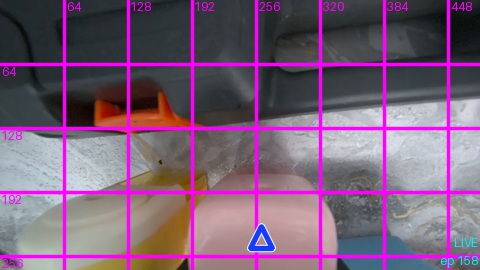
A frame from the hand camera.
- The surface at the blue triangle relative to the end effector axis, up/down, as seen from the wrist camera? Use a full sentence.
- To line the gripper up with the surface at the blue triangle in its own frame, it must move 0.033 m up.
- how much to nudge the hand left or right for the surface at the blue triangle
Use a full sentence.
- Compared with the fingertips, the surface at the blue triangle sits off to the side by 0.001 m to the left.
